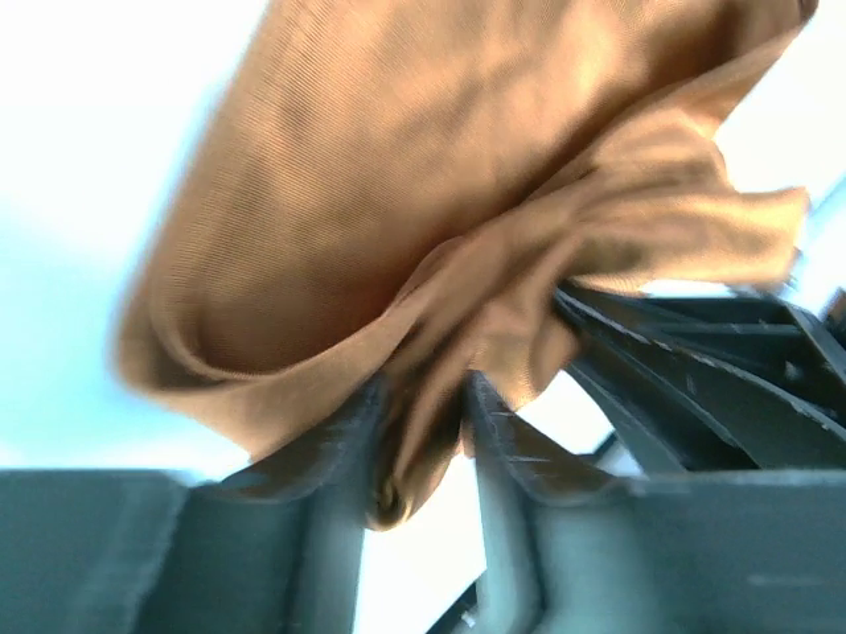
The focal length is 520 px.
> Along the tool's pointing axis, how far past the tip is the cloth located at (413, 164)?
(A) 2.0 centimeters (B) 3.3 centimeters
B
